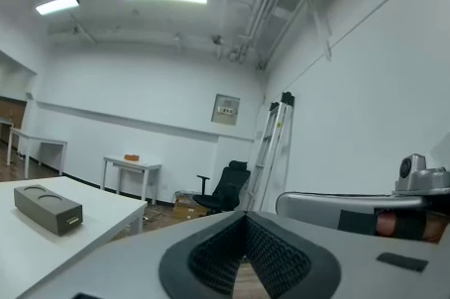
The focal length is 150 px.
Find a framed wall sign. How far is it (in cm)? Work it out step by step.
Location: (224, 109)
Edge pixels: (223, 124), (228, 96)
Size in the image = √((228 - 223)² + (124 - 96)²) = 28 px
Real size ≈ 55.4 cm
Depth = focal length × real size / size in the image = 150 × 55.4 / 28 = 296.8 cm
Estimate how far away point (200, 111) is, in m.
2.655
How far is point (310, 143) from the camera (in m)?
1.317
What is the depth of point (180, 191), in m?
2.376
